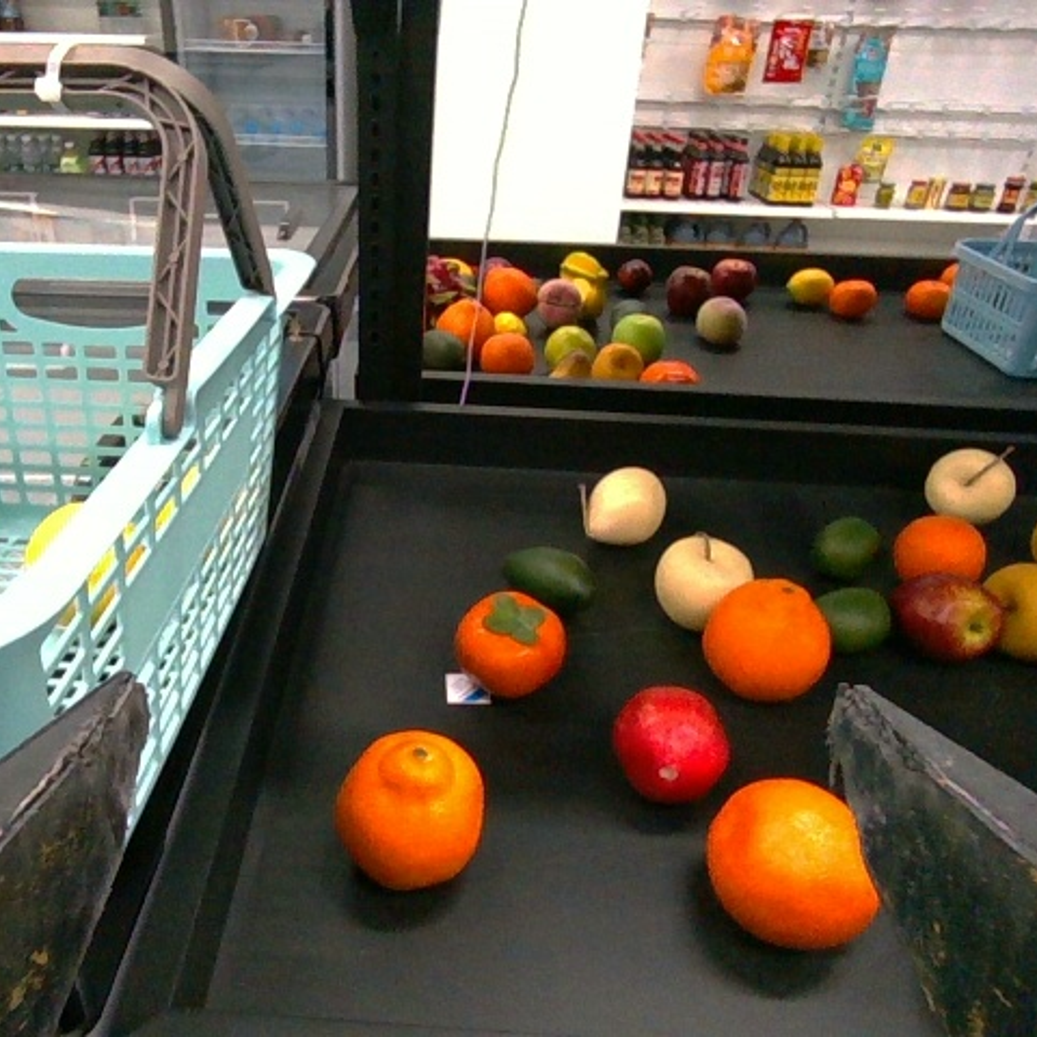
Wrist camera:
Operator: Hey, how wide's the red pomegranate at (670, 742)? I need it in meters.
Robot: 0.076 m
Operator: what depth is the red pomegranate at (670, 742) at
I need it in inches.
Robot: 22.7 in
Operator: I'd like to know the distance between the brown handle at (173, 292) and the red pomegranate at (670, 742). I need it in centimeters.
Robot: 44.1 cm
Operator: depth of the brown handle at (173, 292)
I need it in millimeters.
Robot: 297 mm
